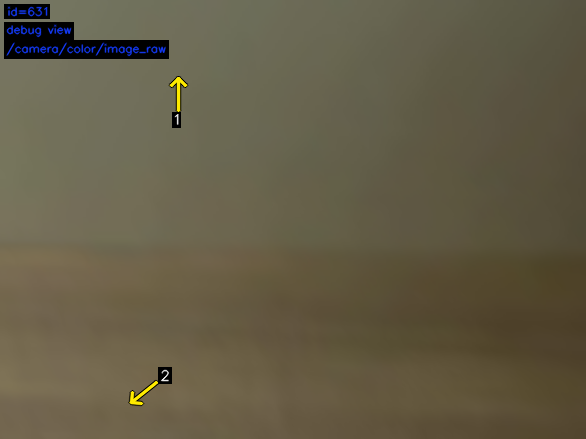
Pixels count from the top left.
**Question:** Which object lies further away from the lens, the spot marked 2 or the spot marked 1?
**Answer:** the spot marked 1

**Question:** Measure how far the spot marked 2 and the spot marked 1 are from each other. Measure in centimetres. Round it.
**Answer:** around 21 cm

